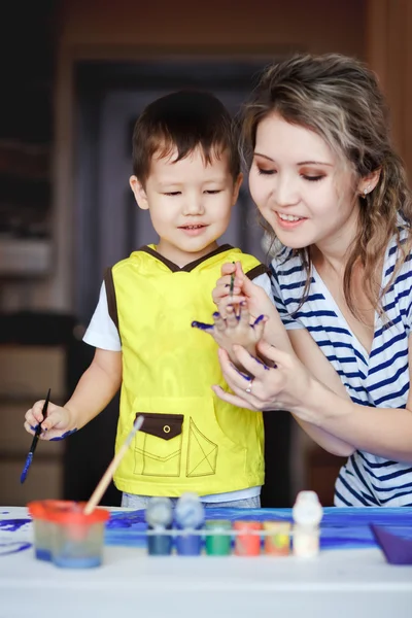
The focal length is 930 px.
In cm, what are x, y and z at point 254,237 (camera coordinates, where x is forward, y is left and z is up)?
(496, -26, 38)

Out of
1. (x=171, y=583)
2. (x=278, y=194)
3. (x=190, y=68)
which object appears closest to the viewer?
(x=171, y=583)

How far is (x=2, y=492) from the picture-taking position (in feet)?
14.2

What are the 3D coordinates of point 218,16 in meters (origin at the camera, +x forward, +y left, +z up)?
(4.79, -0.07, 1.50)

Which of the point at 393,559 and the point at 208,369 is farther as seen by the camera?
the point at 208,369

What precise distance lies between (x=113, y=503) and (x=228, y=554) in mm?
2615

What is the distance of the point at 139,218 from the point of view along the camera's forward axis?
4969mm

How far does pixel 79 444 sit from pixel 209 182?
111 inches

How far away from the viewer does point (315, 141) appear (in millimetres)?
1482

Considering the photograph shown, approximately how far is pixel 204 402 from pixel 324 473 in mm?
2927

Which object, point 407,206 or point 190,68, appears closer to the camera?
point 407,206

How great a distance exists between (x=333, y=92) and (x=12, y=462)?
3.24 metres

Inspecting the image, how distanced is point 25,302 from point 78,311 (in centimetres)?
30

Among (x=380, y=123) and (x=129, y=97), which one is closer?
(x=380, y=123)

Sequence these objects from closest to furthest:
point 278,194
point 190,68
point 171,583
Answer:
point 171,583
point 278,194
point 190,68

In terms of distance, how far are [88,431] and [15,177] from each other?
1.45m

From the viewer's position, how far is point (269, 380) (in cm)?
140

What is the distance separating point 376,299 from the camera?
166cm

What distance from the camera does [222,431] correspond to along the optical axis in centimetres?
160

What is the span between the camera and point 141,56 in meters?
4.74

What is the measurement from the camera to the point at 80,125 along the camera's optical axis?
16.0 ft

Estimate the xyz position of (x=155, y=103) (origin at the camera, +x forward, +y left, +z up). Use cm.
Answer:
(169, 9, 37)

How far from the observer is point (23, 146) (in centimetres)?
480
